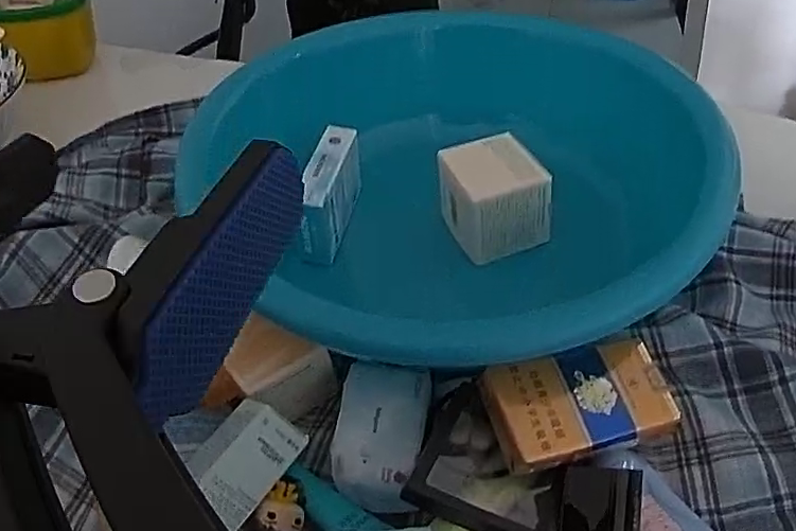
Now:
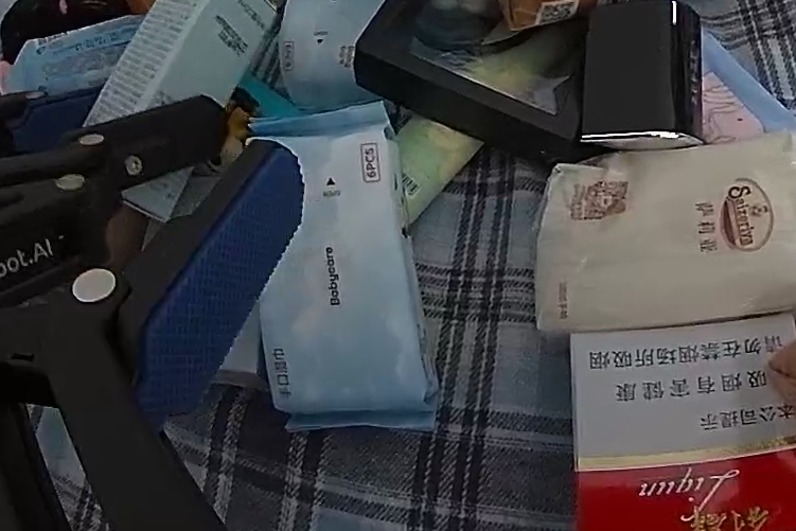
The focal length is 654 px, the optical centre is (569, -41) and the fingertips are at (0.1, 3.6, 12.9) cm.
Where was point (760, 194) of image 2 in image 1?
out of view
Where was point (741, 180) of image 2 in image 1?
out of view
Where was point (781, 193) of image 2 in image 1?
out of view
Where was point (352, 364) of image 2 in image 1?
out of view
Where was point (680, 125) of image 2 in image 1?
out of view
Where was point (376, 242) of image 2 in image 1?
out of view
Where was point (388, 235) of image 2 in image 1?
out of view
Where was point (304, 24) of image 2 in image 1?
[351, 446]
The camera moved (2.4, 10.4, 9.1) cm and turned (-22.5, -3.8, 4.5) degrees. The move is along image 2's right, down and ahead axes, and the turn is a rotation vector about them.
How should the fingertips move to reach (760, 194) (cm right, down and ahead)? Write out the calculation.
Same point in image 1: out of view, so can't triangulate
Depth by eye ~ 15.5 cm
Right of the camera ~ 4.9 cm
Down from the camera ~ 6.0 cm
From the fingertips = (right, down, depth) - fingertips = (4.9, 6.0, 15.5) - (0.1, 3.6, 12.9) = (4.8, 2.4, 2.6) cm
Would closing now pinch that exact spot? no
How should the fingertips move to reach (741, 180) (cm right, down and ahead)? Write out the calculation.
Same point in image 1: out of view, so can't triangulate
Depth by eye ~ 16.1 cm
Right of the camera ~ 4.5 cm
Down from the camera ~ 5.8 cm
From the fingertips = (right, down, depth) - fingertips = (4.5, 5.8, 16.1) - (0.1, 3.6, 12.9) = (4.4, 2.2, 3.2) cm
Would closing now pinch that exact spot? no
